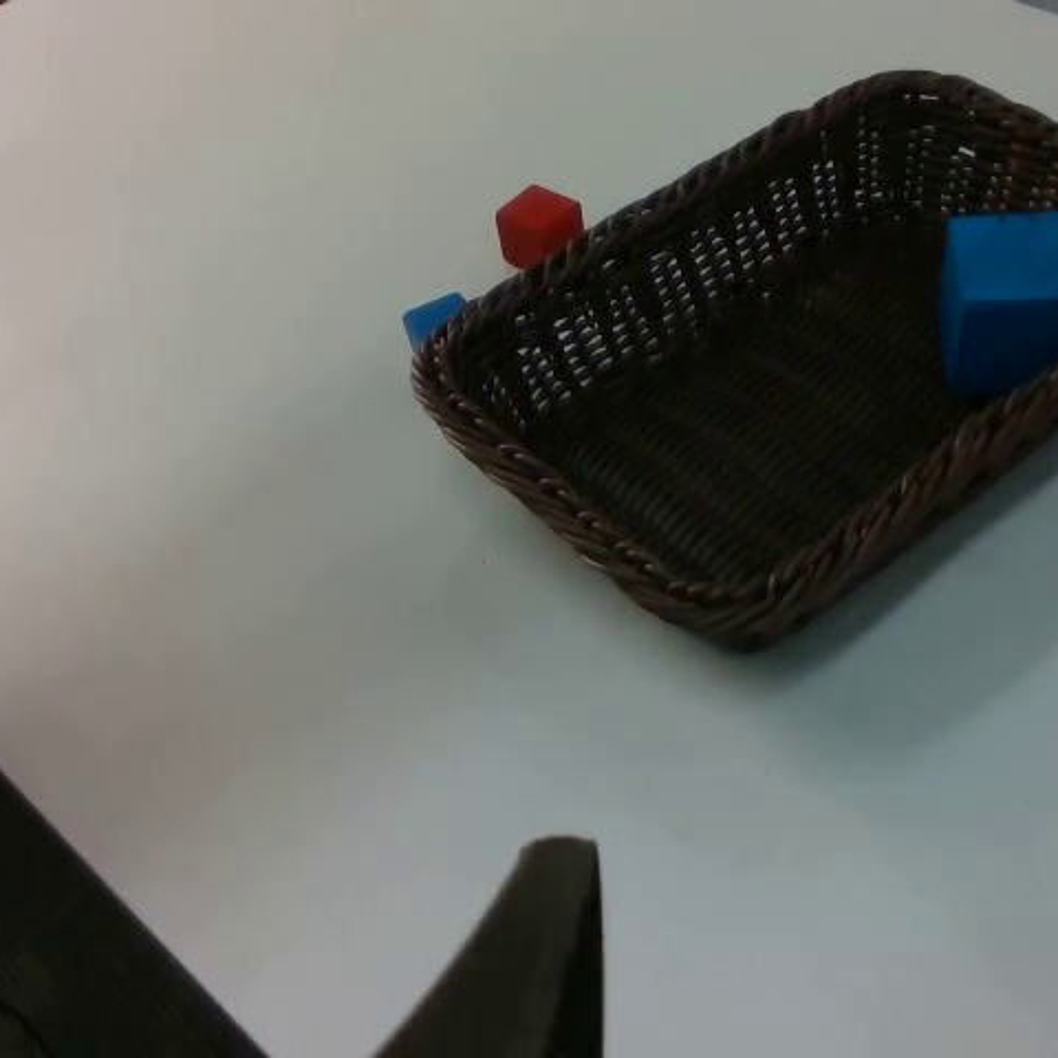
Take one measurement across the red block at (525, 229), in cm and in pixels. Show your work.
Real size ≈ 4.1 cm
Edges: (500, 248), (570, 198)
Apparent size = √((570 − 500)² + (248 − 198)²) = 86 px
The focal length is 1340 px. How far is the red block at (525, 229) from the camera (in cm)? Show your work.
Distance = focal length × real size / apparent size = 1340 × 4.1 / 86 = 63.9 cm
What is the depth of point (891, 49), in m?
0.76
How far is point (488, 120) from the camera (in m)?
0.74
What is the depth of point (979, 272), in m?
0.51
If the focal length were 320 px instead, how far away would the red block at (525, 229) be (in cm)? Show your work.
Distance = focal length × real size / apparent size = 320 × 4.1 / 86 = 15.3 cm
